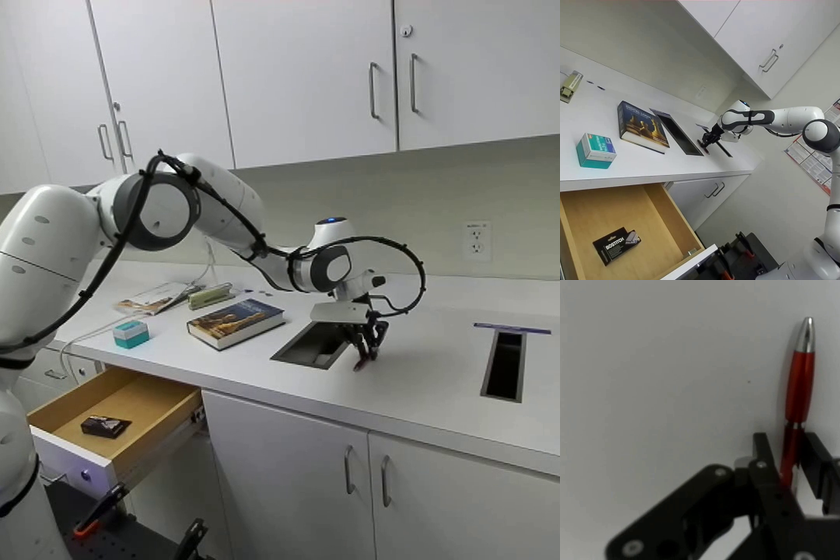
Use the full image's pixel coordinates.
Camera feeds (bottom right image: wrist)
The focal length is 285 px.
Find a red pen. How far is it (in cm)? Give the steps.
Location: (800, 385)
Opposite edges: (785, 400), (810, 403)
Apparent span = sqrt((810 - 785)^2 + (403 - 400)^2) = 25 px
Physical span: about 1.3 cm
Distance from the camera = focal length * physical span / apparent span = 285 * 1.3 / 25 = 14.8 cm
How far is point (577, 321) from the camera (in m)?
0.15
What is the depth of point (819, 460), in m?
0.14
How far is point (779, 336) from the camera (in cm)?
14.5
